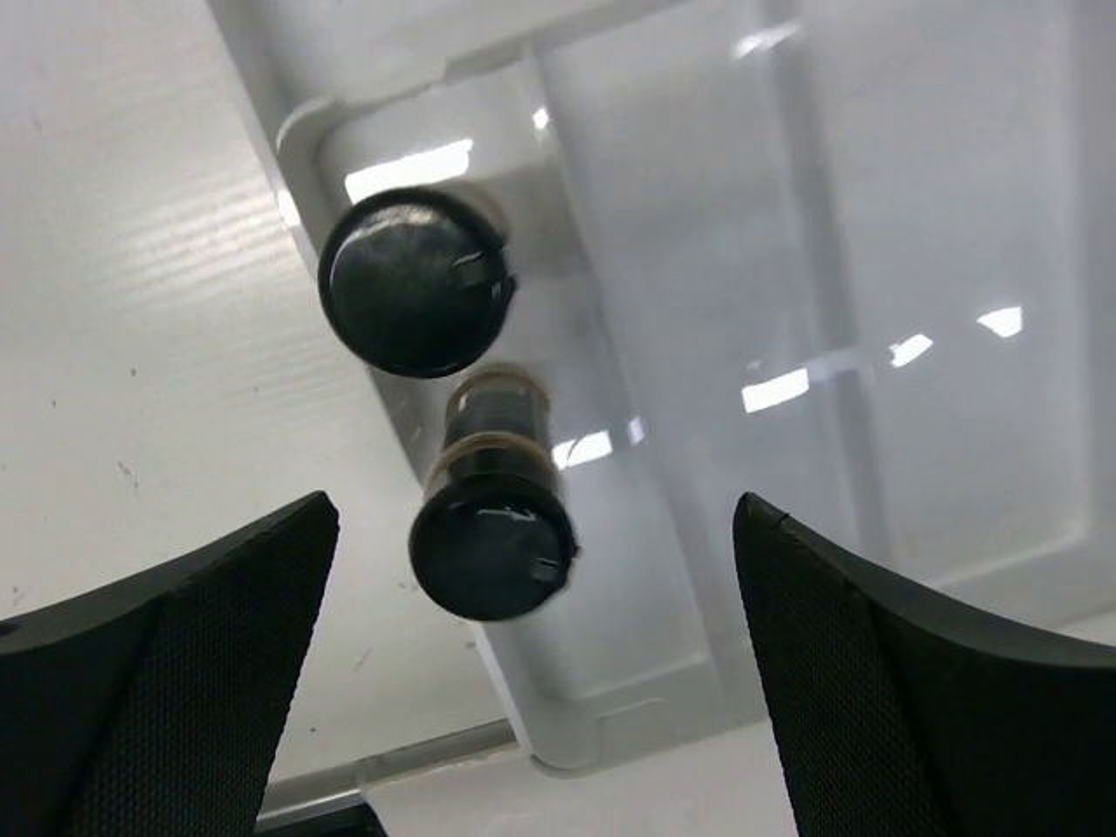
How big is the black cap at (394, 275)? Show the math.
Actual span: about 3.9 cm
Opposite edges: (322, 250), (505, 314)
Span in the image = sqrt((505 - 322)^2 + (314 - 250)^2) = 194 px
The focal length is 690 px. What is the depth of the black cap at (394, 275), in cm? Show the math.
Depth = focal length * actual span / span in the image = 690 * 3.9 / 194 = 13.9 cm
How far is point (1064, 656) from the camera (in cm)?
6.2
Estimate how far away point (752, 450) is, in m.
0.277
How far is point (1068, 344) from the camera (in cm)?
27.1
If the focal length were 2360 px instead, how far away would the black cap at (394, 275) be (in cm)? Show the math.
Depth = focal length * actual span / span in the image = 2360 * 3.9 / 194 = 47.4 cm
